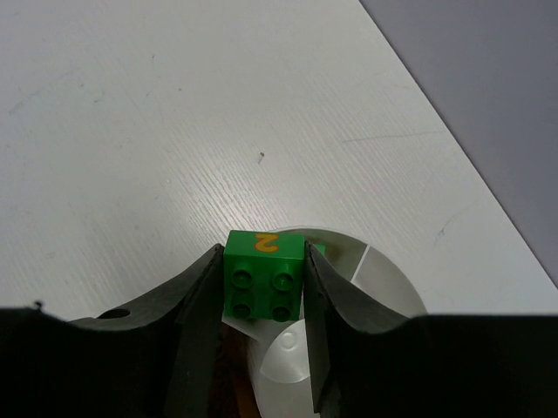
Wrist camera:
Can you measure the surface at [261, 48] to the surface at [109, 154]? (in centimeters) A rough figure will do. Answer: 16 cm
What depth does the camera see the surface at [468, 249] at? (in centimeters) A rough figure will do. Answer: 31 cm
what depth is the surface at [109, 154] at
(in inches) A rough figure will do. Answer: 11 in
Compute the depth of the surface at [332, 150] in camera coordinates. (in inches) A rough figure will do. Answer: 12 in
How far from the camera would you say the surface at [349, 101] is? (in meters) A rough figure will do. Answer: 0.31 m
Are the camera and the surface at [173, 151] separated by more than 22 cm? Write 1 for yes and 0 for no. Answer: 1
